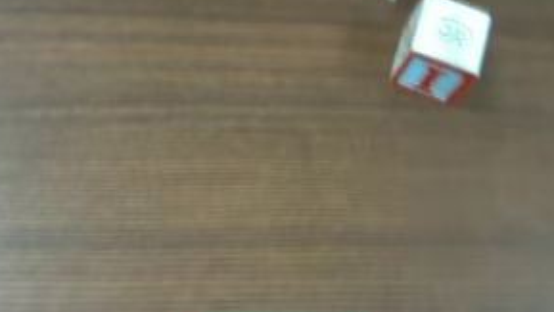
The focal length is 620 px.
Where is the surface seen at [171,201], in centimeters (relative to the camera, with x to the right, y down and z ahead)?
(-4.1, 1.8, 24.3)

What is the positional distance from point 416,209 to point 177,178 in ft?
0.324

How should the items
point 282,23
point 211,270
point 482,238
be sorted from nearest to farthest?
point 211,270, point 482,238, point 282,23

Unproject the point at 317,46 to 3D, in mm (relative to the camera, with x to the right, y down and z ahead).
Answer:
(18, -48, 277)

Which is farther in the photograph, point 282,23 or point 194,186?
point 282,23

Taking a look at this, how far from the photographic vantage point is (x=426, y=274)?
0.248 metres

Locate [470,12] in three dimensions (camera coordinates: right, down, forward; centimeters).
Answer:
(8.1, -6.0, 25.9)

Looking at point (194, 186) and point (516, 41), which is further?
point (516, 41)

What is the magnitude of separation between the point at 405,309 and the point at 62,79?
166 millimetres

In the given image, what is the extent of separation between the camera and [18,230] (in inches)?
9.11

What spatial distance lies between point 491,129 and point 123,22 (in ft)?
0.549

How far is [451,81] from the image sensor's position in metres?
0.259

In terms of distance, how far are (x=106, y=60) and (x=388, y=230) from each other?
13.6cm

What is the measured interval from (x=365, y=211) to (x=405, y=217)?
17 millimetres

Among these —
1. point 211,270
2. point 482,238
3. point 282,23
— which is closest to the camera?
point 211,270

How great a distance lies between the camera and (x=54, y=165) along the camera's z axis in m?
0.242

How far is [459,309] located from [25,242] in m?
0.168

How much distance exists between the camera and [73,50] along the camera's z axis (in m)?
0.260

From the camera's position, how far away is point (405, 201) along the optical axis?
0.257m

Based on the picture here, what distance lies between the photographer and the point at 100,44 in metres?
0.263

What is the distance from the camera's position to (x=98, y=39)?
0.264m

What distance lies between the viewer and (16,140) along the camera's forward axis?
243mm

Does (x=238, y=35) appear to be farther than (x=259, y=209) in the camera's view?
Yes
